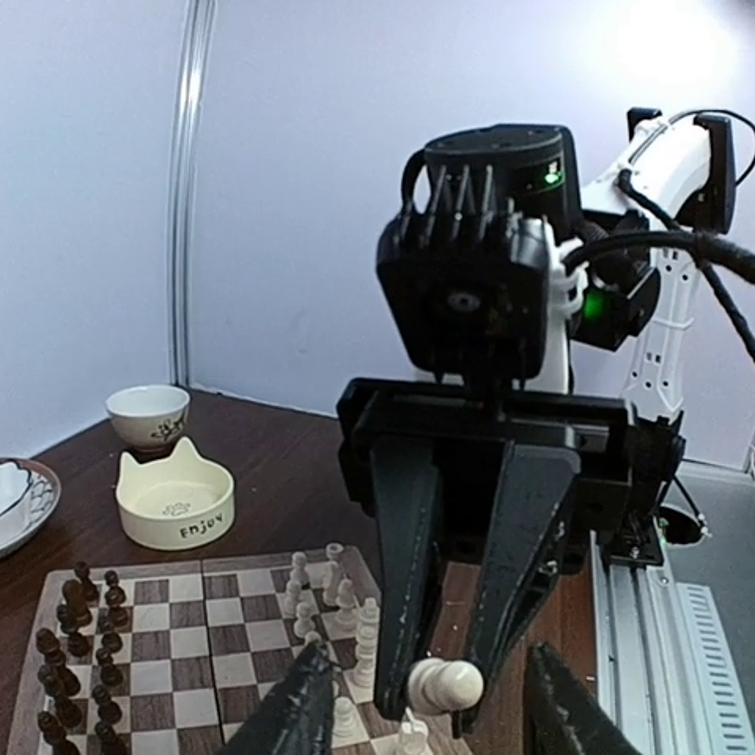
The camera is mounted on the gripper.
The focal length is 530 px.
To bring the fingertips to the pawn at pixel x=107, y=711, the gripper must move 197 millimeters left, 193 millimeters down and 78 millimeters forward.
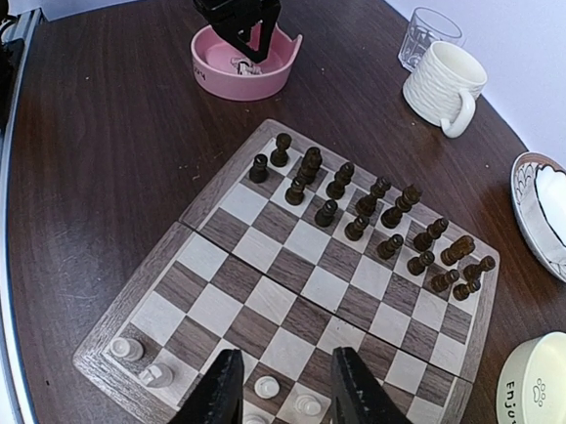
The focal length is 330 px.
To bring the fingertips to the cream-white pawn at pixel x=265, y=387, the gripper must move 13 millimeters left, 116 millimeters down and 63 millimeters forward.
